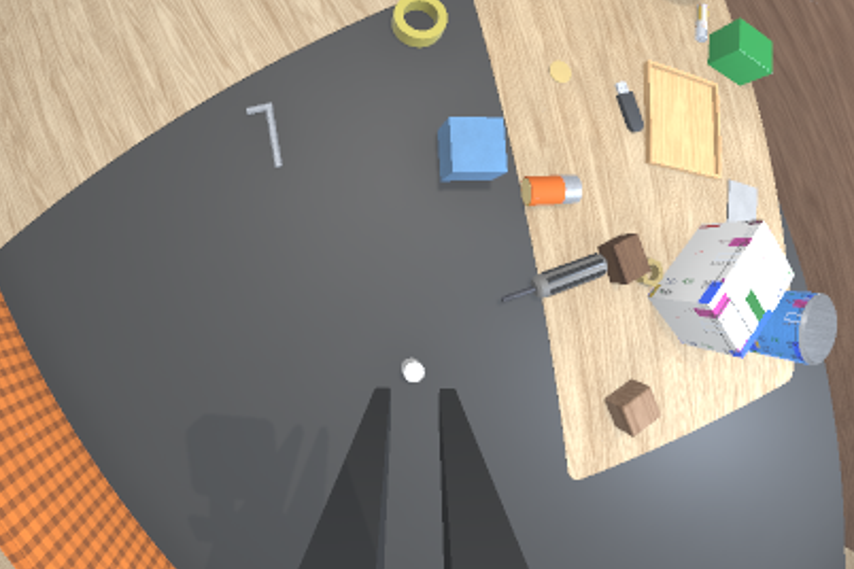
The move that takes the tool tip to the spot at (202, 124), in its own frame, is 18.6 cm left, 2.4 cm up and 30.6 cm forward.
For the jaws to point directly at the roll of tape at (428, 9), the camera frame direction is up.
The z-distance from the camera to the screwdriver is 42.1 cm.
